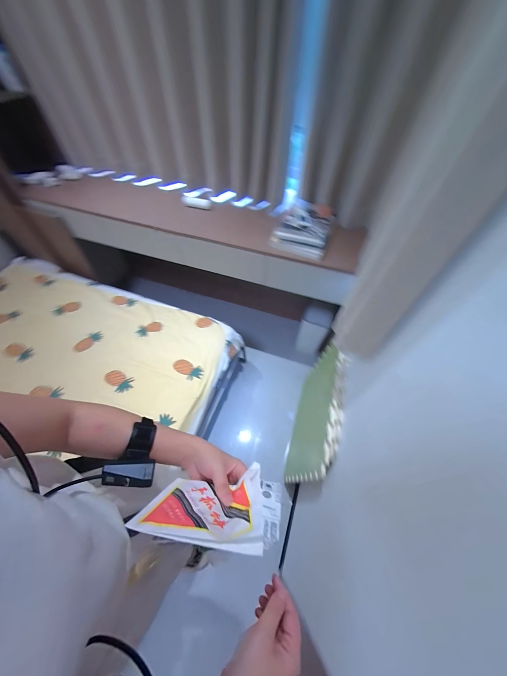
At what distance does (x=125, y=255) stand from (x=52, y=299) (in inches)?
18.87

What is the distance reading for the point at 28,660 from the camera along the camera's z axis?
157 mm

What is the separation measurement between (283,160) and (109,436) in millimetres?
1315

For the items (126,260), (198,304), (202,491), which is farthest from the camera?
(198,304)

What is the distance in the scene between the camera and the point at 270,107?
3.113 feet

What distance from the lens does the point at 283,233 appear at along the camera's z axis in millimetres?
928

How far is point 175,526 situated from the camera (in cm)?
26.3

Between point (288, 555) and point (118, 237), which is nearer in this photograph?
point (288, 555)

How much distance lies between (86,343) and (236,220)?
3.172 feet

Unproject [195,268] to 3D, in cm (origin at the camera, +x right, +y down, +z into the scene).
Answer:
(-29.0, -34.7, 114.7)

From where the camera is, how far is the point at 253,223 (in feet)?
3.882

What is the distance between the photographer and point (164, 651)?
0.870 metres

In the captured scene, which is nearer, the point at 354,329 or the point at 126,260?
the point at 354,329

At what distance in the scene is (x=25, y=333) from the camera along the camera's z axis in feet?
3.765

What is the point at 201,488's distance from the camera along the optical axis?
0.347 meters

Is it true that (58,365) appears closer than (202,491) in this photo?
No

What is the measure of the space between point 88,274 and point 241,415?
142.0 centimetres

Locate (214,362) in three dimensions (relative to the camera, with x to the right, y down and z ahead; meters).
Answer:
(-0.187, 0.117, 1.089)

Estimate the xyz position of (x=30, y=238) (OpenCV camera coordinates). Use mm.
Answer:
(-1290, -575, 1329)

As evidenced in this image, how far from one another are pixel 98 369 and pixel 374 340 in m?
1.129

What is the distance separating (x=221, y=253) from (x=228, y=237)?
20.6 cm

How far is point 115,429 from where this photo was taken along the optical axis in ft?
1.162

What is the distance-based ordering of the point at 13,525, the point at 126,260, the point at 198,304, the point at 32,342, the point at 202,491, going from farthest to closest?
1. the point at 198,304
2. the point at 126,260
3. the point at 32,342
4. the point at 202,491
5. the point at 13,525
